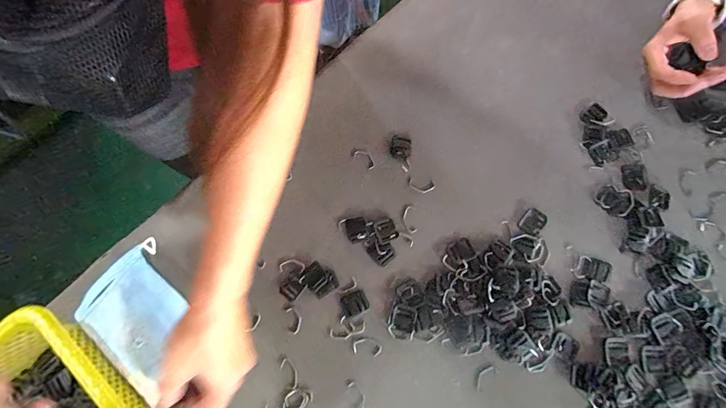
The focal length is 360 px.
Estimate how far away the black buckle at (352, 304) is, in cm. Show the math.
Opposite edges: (340, 308), (367, 298)
True span: about 3.8 cm
Apparent span = sqrt((367 - 340)^2 + (308 - 298)^2) = 29 px
Depth = focal length * true span / apparent span = 360 * 3.8 / 29 = 47.2 cm
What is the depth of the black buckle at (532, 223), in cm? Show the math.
Opposite edges: (540, 210), (523, 233)
True span: about 3.9 cm
Apparent span = sqrt((540 - 523)^2 + (233 - 210)^2) = 29 px
Depth = focal length * true span / apparent span = 360 * 3.9 / 29 = 48.4 cm
